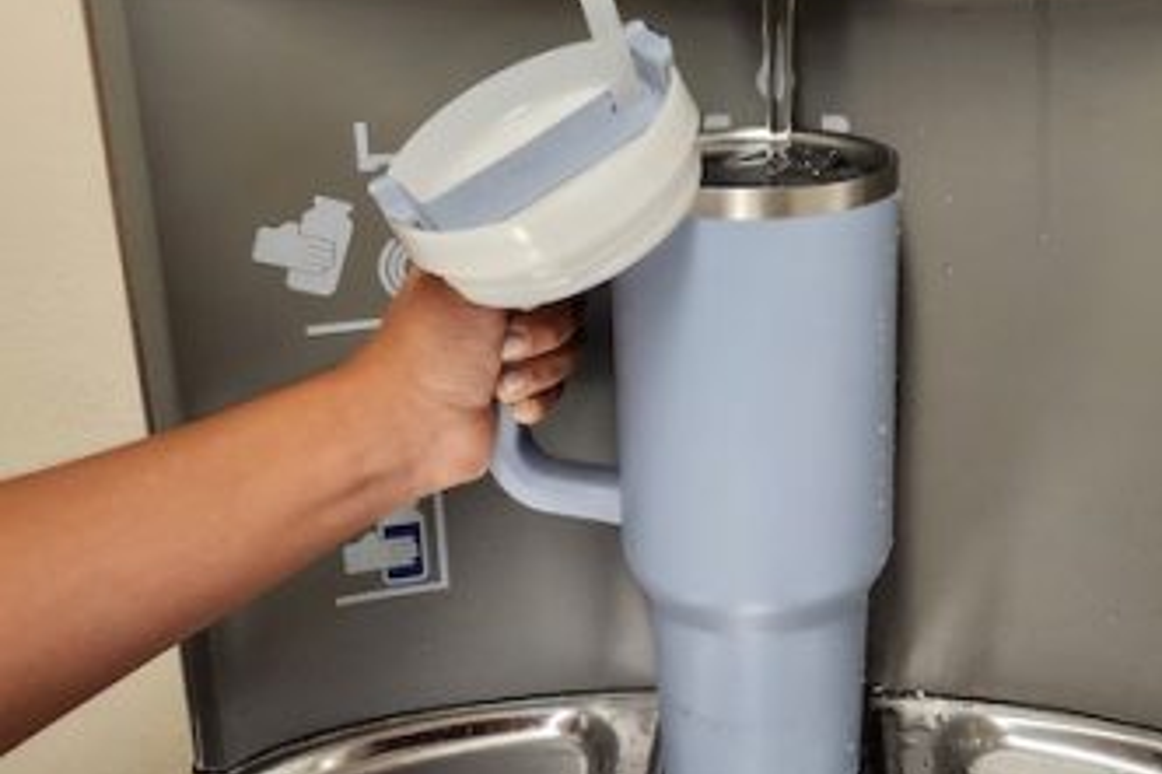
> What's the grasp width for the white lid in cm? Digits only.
9.8
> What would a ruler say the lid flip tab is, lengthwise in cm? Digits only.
9.5
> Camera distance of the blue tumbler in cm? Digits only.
82.4
